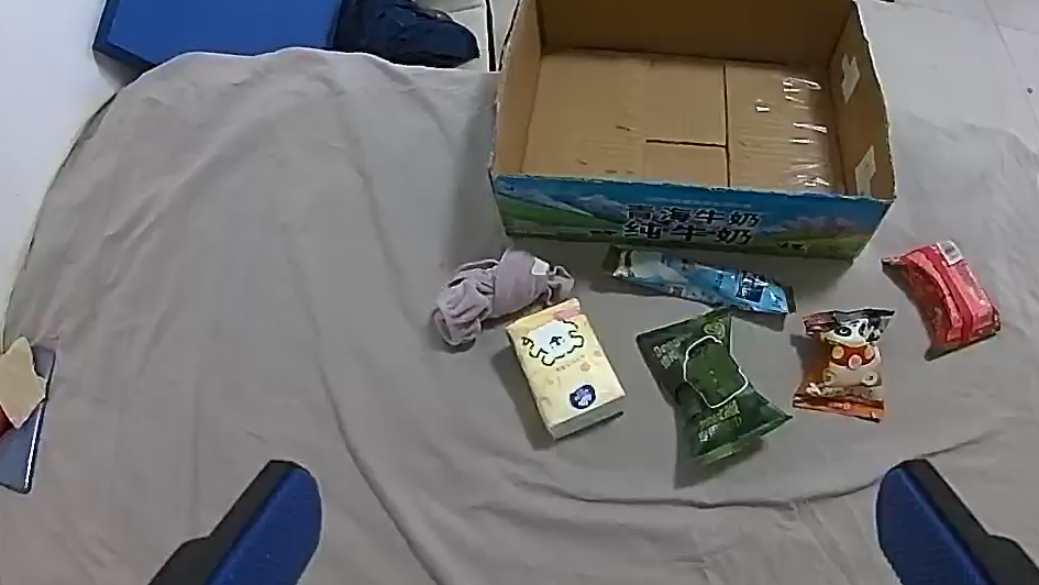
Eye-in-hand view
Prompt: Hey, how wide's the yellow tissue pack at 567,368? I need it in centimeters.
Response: 6.5 centimeters

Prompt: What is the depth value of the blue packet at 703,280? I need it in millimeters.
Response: 565 millimeters

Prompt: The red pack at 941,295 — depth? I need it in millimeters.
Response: 550 millimeters

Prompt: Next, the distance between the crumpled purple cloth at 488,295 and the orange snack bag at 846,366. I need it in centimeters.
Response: 29.6 centimeters

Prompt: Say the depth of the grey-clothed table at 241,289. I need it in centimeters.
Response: 56.2 centimeters

